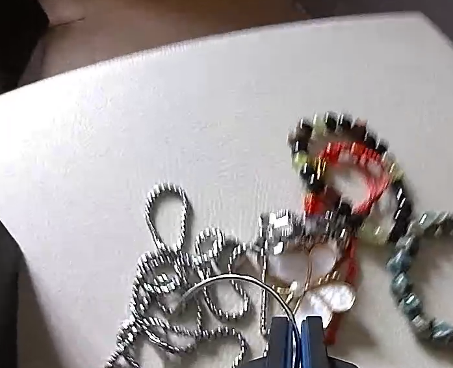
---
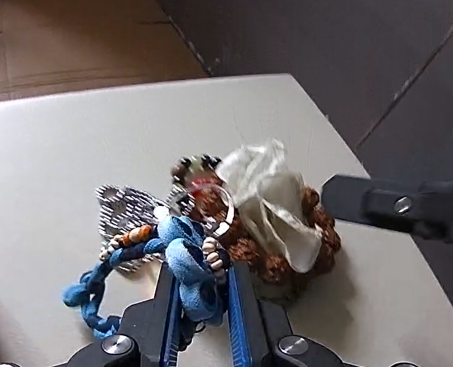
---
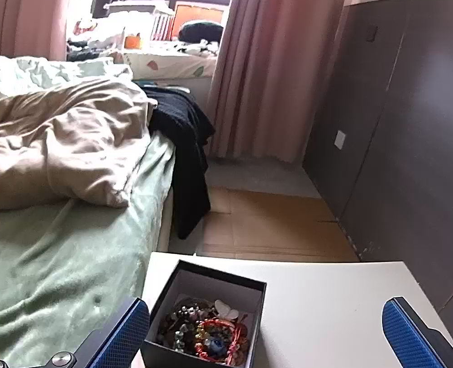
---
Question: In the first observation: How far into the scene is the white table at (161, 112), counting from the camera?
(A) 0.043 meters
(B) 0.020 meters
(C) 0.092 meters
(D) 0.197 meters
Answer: D

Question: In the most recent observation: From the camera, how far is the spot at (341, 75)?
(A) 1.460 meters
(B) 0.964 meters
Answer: A

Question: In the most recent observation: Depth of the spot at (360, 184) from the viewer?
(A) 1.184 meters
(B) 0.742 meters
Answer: A

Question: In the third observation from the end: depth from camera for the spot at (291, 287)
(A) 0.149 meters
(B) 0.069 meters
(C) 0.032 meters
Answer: A

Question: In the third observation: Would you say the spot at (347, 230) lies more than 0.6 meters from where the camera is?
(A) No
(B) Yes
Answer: B

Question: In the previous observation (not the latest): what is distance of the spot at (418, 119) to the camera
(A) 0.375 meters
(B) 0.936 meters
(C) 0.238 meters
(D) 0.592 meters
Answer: D

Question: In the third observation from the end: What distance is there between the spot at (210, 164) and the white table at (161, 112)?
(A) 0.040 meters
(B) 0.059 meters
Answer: A

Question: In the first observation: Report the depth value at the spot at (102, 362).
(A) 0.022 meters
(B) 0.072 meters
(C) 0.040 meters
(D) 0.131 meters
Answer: D

